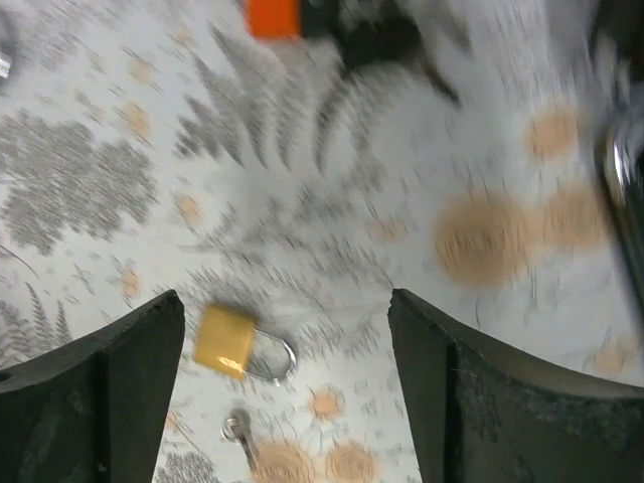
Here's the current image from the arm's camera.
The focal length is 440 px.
Query: Estimate the camera's range to the point at (417, 78). No need to be exact. Spell it out.
Result: twenty-one centimetres
Query: what's the real distance the point at (68, 38) to the point at (449, 146)
No need to be exact. Spell it out.
Result: twenty-two centimetres
Query: Quick one: depth of the point at (439, 272)? No need to be exact. Spell it out.
Result: twenty-two centimetres
Query: How far away does the point at (302, 366) sit from the point where this was shot? No need to be exact. Spell it out.
Result: twenty-four centimetres
Query: What's the camera depth reading for the point at (68, 38)? No need to be exact. Spell it out.
Result: twenty-four centimetres
Query: What's the length of the vector from the point at (589, 327) to the point at (439, 272)? No need to be exact. Spell it out.
Result: seven centimetres
Query: Is distance camera to the point at (449, 146) smaller than 11 centimetres?
Result: nope
Query: How far off is the point at (522, 49) from whoever took this picture? No need to be exact. Spell it out.
Result: twenty centimetres
